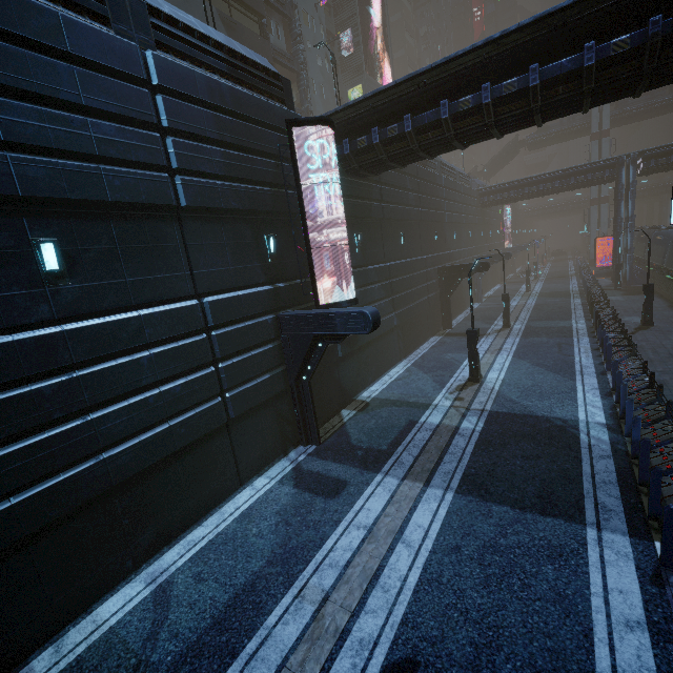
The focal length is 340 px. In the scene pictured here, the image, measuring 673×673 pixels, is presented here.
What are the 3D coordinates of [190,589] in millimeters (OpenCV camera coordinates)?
(-3136, 5446, 7246)

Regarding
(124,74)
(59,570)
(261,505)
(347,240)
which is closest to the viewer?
(59,570)

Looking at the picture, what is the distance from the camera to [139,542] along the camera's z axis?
798cm

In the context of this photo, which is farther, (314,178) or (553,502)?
(314,178)

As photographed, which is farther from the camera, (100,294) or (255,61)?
(255,61)

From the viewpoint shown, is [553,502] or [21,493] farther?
[553,502]

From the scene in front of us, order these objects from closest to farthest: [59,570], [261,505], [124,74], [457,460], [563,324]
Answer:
[59,570] → [124,74] → [261,505] → [457,460] → [563,324]

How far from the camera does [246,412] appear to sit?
10656 millimetres

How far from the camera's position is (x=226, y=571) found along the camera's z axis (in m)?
7.55

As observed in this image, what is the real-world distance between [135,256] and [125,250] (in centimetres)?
22

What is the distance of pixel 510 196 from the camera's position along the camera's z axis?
36688mm

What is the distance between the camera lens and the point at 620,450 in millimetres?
9578

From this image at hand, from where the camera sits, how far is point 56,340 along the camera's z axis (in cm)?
652

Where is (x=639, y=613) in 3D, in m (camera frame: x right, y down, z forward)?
(5.01, 4.58, 5.56)

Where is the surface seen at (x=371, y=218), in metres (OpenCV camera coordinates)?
(1.80, -6.05, 17.22)

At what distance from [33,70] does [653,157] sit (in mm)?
42685

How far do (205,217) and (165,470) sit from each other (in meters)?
6.84

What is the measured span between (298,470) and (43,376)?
23.6 feet

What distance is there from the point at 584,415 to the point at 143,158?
15238mm

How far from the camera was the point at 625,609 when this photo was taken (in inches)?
223

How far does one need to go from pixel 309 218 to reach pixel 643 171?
3545 centimetres

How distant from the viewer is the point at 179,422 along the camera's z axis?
8578 mm

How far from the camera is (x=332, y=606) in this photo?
6414mm
